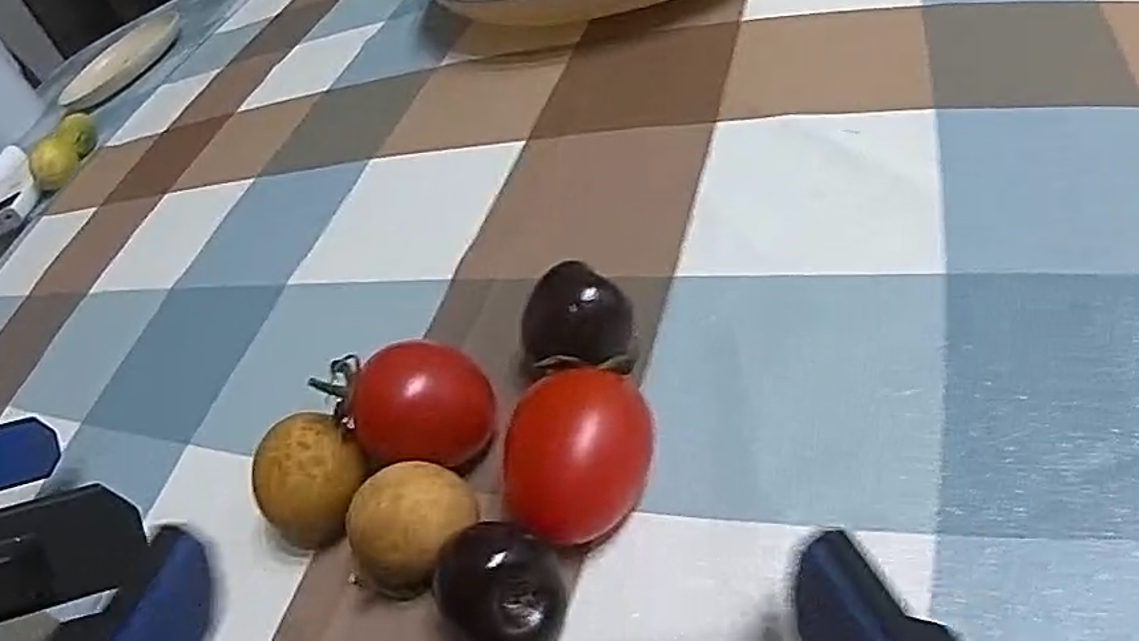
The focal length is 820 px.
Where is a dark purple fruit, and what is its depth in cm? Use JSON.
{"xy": [497, 580], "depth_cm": 13.6}
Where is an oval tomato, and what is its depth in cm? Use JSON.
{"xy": [578, 448], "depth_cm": 14.5}
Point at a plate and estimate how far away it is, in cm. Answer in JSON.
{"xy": [142, 45], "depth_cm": 95.3}
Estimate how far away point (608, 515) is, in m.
0.145
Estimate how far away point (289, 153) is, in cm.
33.7
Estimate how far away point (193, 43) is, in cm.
91.7
